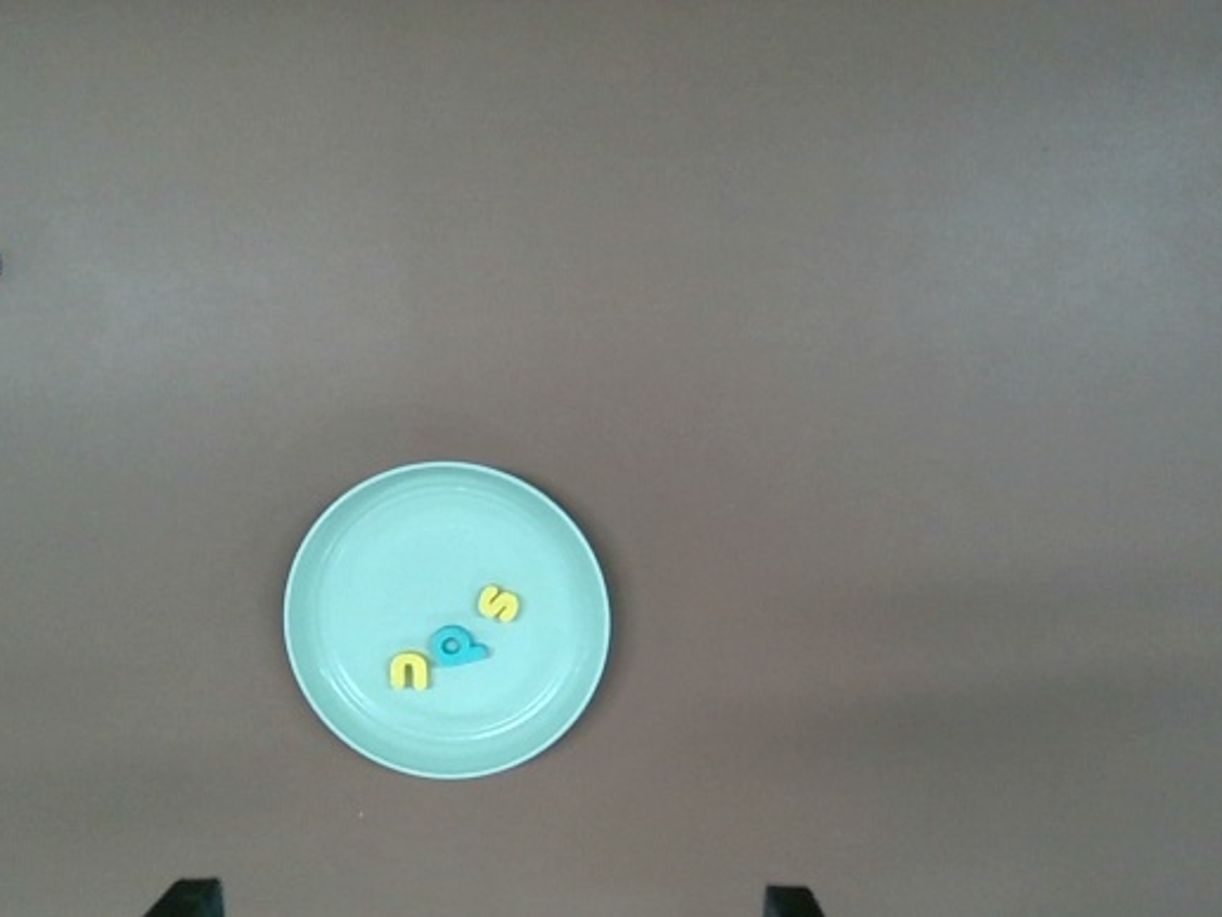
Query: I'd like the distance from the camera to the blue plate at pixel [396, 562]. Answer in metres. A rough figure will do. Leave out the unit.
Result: 0.57
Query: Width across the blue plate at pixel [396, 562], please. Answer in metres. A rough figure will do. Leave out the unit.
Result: 0.20
